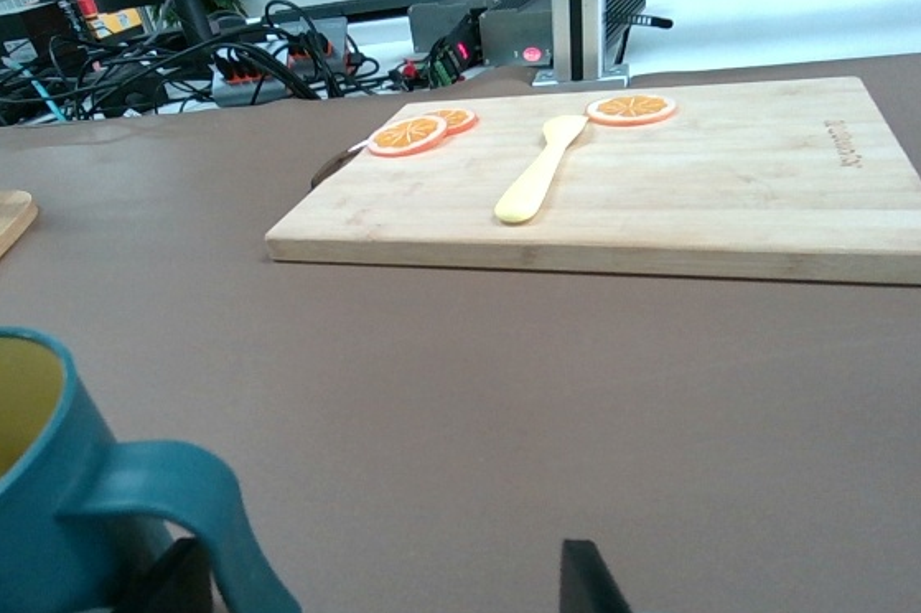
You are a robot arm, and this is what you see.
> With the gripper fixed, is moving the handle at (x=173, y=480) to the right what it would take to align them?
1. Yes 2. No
1
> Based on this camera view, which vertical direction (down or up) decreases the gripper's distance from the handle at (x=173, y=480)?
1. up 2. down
1
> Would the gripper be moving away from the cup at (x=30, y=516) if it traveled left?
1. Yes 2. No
2
